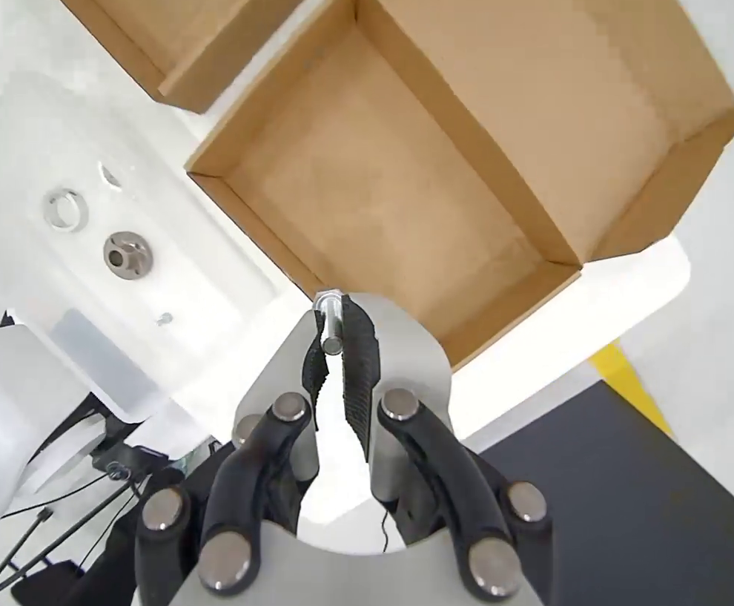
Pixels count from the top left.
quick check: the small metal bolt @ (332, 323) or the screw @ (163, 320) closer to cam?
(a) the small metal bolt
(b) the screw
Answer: a
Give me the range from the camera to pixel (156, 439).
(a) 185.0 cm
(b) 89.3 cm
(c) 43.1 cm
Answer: b
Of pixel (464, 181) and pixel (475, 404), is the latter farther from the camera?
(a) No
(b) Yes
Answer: b
